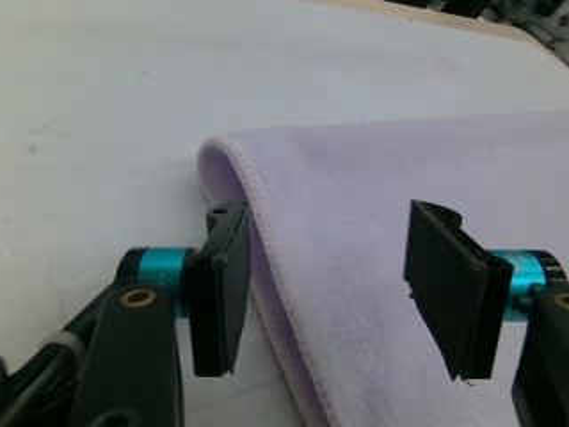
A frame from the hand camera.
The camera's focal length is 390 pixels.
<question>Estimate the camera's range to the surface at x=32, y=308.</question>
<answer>0.102 m</answer>
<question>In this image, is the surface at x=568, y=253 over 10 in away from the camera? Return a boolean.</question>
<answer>False</answer>
